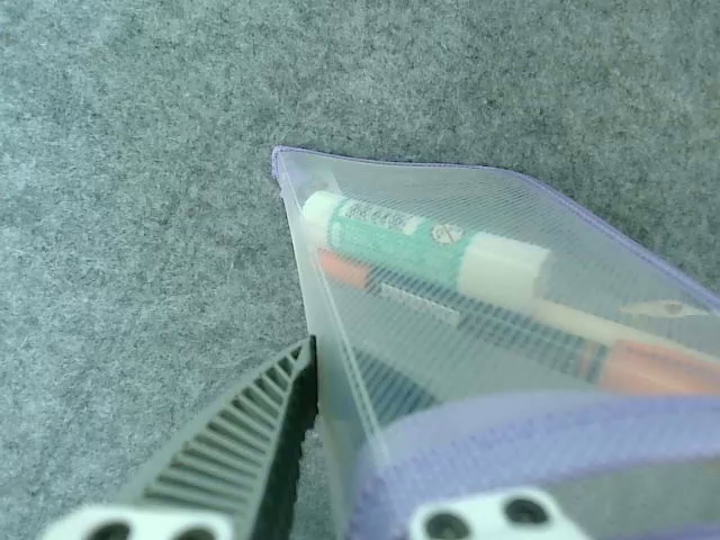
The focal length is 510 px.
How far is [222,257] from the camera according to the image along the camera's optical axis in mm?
254

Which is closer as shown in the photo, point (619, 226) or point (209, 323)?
point (209, 323)

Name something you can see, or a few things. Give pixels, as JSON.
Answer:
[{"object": "glue stick", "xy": [416, 242]}, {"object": "orange pen", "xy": [630, 366]}, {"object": "clear mesh pouch", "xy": [484, 338]}]

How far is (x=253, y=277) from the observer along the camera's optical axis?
0.26 metres

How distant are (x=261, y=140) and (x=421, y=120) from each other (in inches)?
3.26

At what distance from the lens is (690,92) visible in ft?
0.96

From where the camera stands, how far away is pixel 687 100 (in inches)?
11.49

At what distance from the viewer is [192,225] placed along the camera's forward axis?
250 millimetres

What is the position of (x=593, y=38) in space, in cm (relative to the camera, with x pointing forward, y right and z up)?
(27.8, 12.8, 12.6)

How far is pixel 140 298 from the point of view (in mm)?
249

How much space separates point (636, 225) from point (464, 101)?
0.408ft

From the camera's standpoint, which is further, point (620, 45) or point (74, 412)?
point (620, 45)

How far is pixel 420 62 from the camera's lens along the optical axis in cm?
26.2

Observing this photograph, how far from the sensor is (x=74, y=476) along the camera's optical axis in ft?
0.82

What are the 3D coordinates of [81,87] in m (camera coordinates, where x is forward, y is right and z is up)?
(0.235, -0.127, 0.084)

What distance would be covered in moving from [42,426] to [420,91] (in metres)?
0.25

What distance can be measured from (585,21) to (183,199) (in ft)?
0.76
